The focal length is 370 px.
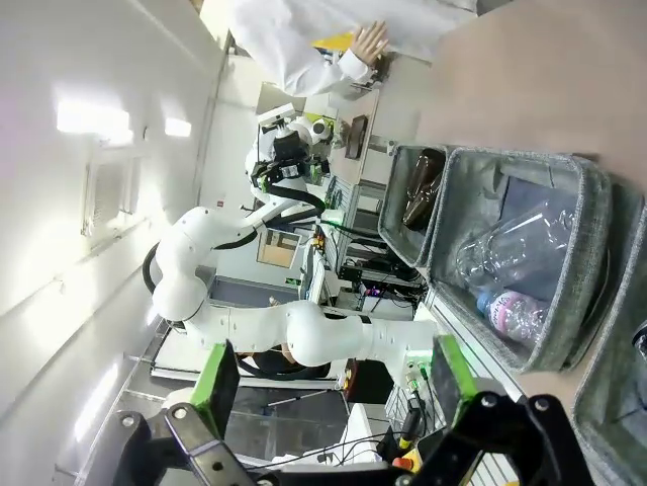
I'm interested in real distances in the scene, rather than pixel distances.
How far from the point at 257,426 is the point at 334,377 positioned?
3.083 ft

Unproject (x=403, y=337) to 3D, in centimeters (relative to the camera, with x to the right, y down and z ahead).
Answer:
(20.7, 22.7, 91.9)

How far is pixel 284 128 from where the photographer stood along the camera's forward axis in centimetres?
73.3

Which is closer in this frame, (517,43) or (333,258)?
(517,43)

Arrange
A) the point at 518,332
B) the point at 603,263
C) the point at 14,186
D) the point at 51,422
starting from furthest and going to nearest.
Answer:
the point at 51,422 > the point at 14,186 > the point at 518,332 > the point at 603,263

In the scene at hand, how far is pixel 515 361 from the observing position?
34.2 centimetres

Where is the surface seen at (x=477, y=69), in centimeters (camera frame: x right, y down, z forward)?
(31.6, -37.1, 64.7)

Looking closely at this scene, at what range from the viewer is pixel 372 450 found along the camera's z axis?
974mm

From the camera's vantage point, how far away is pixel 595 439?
21.6 centimetres

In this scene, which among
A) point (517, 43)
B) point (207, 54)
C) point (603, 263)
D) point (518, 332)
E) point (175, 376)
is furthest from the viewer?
point (207, 54)

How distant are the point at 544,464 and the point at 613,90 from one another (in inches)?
17.46

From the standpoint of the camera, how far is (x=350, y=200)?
2.266 m

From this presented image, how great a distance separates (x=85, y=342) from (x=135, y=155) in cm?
177.2

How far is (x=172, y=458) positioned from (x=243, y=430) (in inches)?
144.53

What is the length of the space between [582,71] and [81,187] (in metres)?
2.925

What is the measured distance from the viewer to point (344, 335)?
0.922 meters

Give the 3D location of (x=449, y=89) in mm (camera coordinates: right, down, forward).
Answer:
(295, -377, 775)

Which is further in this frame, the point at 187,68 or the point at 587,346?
the point at 187,68

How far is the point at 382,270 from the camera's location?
2.668m

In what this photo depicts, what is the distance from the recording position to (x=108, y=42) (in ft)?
7.019

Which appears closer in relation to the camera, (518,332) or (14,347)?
(518,332)

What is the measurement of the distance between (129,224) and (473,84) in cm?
343.8

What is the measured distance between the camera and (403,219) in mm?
871
